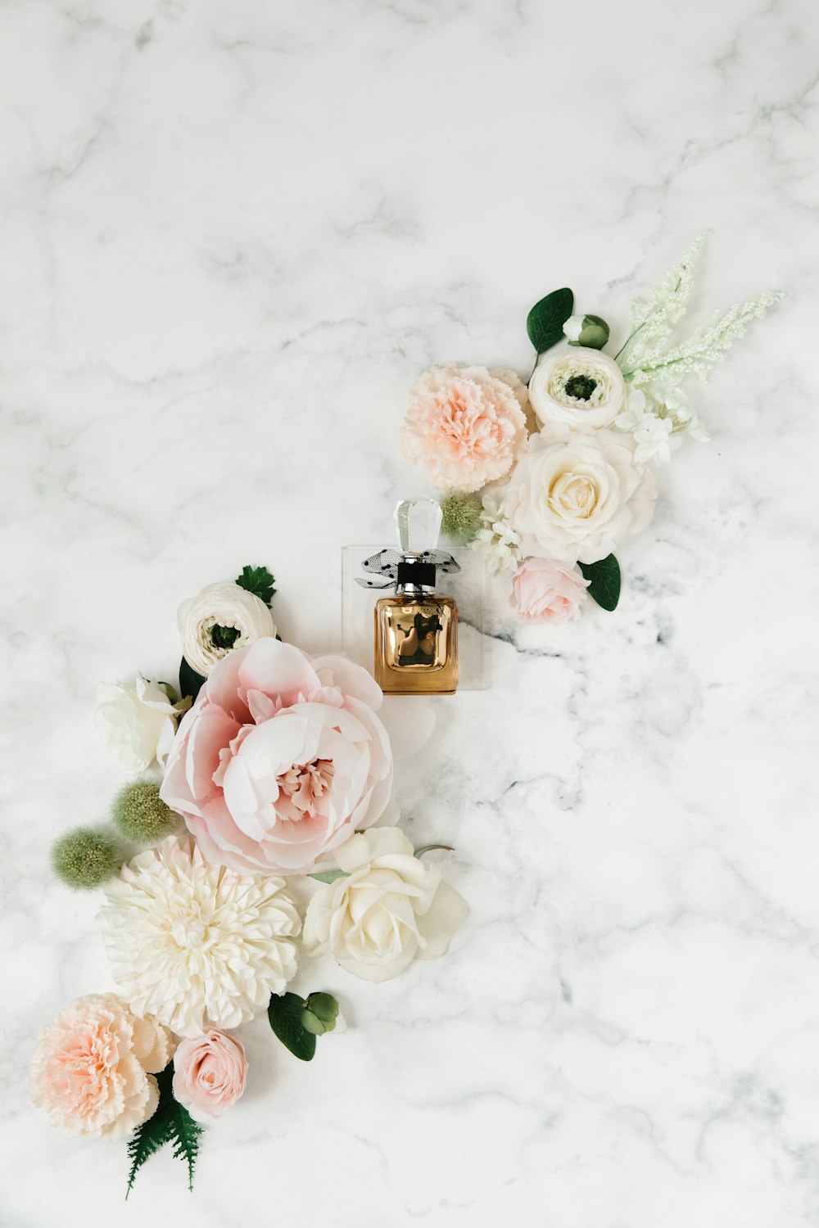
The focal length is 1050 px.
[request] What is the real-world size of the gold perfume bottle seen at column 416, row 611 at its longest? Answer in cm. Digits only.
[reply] 10.5
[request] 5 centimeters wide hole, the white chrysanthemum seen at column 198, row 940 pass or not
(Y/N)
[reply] N
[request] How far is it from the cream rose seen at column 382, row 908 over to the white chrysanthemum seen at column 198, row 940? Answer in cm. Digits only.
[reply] 9.9
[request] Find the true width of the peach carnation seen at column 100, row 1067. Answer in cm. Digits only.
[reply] 7.3
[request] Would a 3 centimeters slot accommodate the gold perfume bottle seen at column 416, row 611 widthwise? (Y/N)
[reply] N
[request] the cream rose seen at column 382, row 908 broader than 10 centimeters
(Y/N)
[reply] N
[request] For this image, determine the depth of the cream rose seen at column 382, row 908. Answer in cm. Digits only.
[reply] 55.8
